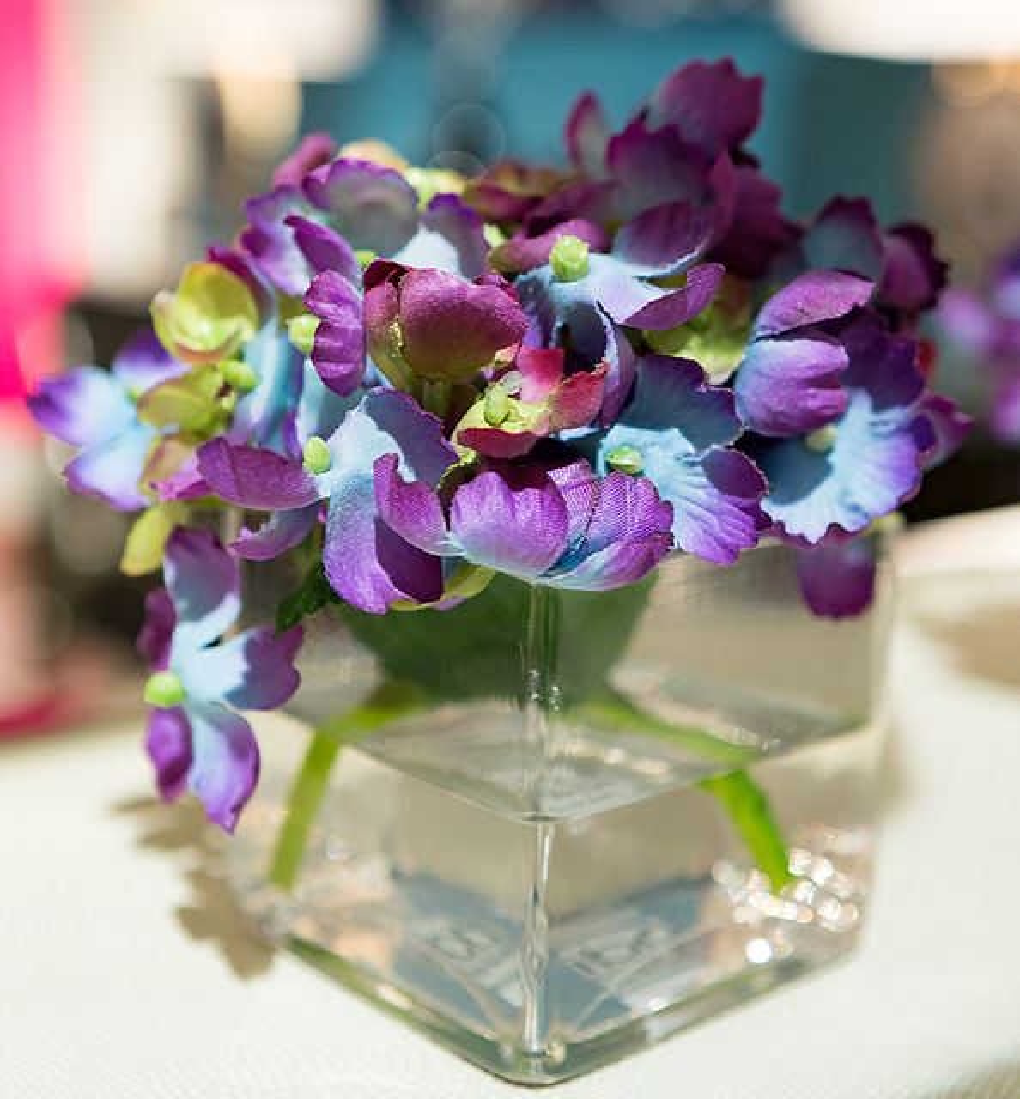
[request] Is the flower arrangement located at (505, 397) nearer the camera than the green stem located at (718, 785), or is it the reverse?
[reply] the flower arrangement
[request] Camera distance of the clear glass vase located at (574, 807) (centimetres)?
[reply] approx. 41.5 centimeters
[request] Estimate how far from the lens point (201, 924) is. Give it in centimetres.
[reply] approx. 47.5 centimeters
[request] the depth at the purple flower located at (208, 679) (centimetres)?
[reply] approx. 43.2 centimeters
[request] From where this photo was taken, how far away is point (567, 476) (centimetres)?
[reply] approx. 38.6 centimeters
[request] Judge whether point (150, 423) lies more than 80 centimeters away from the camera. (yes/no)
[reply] no
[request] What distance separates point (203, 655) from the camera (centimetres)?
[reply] approx. 43.4 centimeters
